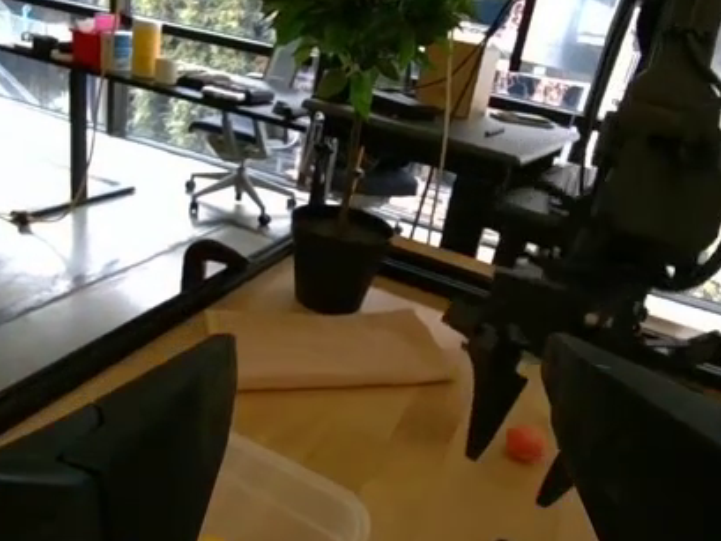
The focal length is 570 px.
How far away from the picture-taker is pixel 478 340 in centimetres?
39.8

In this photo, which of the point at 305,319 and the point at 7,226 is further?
the point at 7,226

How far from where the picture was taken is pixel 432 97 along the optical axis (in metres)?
1.137

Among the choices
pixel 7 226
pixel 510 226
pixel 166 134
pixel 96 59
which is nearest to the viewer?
pixel 510 226

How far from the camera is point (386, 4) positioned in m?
0.476

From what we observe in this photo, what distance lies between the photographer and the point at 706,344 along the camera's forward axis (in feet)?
2.152

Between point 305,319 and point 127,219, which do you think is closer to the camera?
point 305,319

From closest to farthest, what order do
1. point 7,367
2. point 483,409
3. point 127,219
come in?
point 483,409
point 7,367
point 127,219

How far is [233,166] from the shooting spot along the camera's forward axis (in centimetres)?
336.3

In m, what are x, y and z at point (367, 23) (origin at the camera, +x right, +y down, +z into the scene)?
(0.006, -0.215, 0.493)

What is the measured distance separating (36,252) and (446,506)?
89.55 inches

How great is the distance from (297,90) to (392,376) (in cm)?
202.4

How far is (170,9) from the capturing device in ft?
10.859

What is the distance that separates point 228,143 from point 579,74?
70.76 inches

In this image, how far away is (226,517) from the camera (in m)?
0.324

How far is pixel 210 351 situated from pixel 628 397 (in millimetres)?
65

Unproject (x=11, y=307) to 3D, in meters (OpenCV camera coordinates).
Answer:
(-1.176, 0.125, 1.874)

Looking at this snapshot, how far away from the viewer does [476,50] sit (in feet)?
3.620

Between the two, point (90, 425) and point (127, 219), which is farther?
point (127, 219)

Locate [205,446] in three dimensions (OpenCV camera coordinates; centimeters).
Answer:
(-2.4, 2.7, 8.8)

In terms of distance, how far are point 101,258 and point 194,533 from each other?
2469 mm

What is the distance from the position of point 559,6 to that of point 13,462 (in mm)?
3219

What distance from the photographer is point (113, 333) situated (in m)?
0.492
